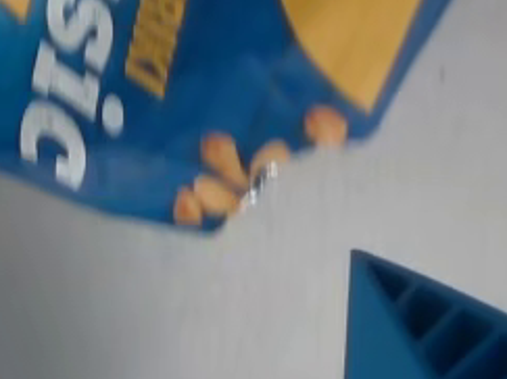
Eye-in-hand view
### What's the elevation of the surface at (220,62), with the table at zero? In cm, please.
3.0 cm

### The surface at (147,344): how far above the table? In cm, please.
0.0 cm

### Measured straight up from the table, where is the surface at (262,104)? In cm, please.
3.4 cm

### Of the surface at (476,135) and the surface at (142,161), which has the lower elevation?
the surface at (476,135)

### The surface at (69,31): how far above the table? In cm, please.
1.7 cm

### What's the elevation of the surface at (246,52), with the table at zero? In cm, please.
3.1 cm

